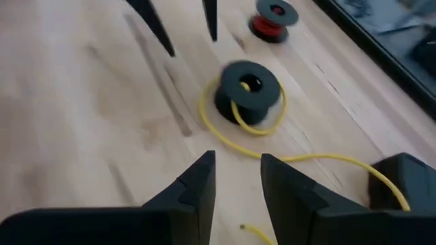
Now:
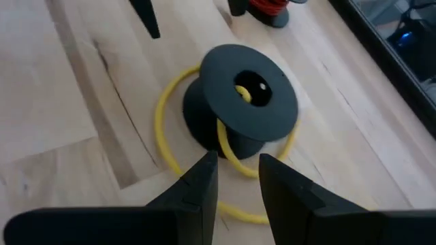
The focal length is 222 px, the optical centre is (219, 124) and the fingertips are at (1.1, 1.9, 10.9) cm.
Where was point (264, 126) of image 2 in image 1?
[258, 102]
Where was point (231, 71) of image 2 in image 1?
[238, 75]
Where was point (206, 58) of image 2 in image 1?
[224, 71]
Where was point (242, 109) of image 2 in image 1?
[244, 94]
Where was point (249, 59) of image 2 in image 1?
[250, 68]
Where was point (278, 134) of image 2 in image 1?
[265, 105]
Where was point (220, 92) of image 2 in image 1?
[231, 86]
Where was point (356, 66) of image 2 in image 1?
[350, 64]
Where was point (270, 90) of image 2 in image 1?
[262, 83]
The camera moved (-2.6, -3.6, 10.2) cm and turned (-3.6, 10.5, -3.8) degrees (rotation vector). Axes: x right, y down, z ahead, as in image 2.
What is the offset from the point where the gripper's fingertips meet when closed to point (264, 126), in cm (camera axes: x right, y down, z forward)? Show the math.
In image 1: (258, 102)
Lens distortion: small
With the camera's turn undone = (258, 102) rotated by (3.6, -10.5, 3.8) degrees = (219, 90)
Disparity in x = 219 - 264 = -45 px
Pixels from centre = 219 - 219 = 0 px
Depth = (focal length * move right - pixels from centre * move ahead) / disparity = (222 * (-2.6) - 0 * 10.2) / (-45) = (-577.2 - 0) / (-45) = -577.2 / (-45) = 12.8 cm
Right of the camera = (x - centre x) * depth / focal length = (264 - 219) * 12.8 / 222 = 2.6 cm
Down from the camera = (y - centre y) * depth / focal length = (126 - 124) * 12.8 / 222 = 0.1 cm
Offset = (right, down, depth) - fingertips = (2.6, 0.1, 12.8) - (1.1, 1.9, 10.9) = (1.5, -1.8, 1.9) cm
Is that point where the fingertips would close? no
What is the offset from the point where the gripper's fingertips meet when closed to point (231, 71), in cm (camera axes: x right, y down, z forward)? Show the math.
In image 1: (238, 75)
Lens distortion: small
With the camera's turn undone = (238, 75) rotated by (3.6, -10.5, 3.8) degrees = (201, 60)
Disparity in x = 201 - 231 = -30 px
Pixels from centre = 201 - 219 = -18 px
Depth = (focal length * move right - pixels from centre * move ahead) / disparity = (222 * (-2.6) - (-18) * 10.2) / (-30) = (-577.2 - (-183.6)) / (-30) = -393.6 / (-30) = 13.1 cm
Right of the camera = (x - centre x) * depth / focal length = (231 - 219) * 13.1 / 222 = 0.7 cm
Down from the camera = (y - centre y) * depth / focal length = (71 - 124) * 13.1 / 222 = -3.1 cm
Offset = (right, down, depth) - fingertips = (0.7, -3.1, 13.1) - (1.1, 1.9, 10.9) = (-0.4, -5.0, 2.2) cm
Is that point where the fingertips would close? no
